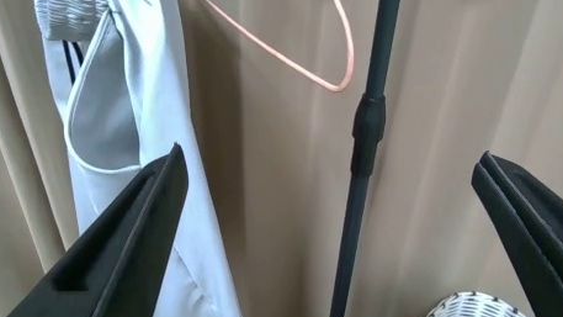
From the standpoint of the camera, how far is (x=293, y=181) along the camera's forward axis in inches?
28.86

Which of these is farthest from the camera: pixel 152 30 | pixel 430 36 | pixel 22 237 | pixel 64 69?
pixel 22 237

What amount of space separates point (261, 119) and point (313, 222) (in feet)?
0.79

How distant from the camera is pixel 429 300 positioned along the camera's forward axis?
2.735ft

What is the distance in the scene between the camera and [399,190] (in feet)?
2.33

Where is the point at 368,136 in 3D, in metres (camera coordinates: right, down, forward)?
(0.122, -0.030, 0.551)

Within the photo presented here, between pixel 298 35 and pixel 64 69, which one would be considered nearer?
pixel 64 69

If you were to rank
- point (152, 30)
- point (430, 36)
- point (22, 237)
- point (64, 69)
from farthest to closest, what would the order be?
point (22, 237) > point (430, 36) > point (64, 69) > point (152, 30)

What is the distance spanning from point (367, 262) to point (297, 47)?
0.46 metres

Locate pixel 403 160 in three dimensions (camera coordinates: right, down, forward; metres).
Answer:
(0.211, 0.005, 0.678)

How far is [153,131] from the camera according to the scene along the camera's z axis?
0.30 metres

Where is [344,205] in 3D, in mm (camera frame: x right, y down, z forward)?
(117, 88, 733)

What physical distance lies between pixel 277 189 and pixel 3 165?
49.3 centimetres

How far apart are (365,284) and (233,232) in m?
0.31

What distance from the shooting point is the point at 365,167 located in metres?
0.57

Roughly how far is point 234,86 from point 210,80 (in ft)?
0.13

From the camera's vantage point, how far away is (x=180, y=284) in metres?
0.38

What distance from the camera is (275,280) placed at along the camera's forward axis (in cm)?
88.1

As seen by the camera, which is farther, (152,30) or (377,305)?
(377,305)

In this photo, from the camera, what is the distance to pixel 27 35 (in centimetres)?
60.6

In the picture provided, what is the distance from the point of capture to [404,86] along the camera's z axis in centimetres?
61.7

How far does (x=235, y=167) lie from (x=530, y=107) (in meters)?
0.50

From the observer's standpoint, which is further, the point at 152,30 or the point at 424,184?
the point at 424,184
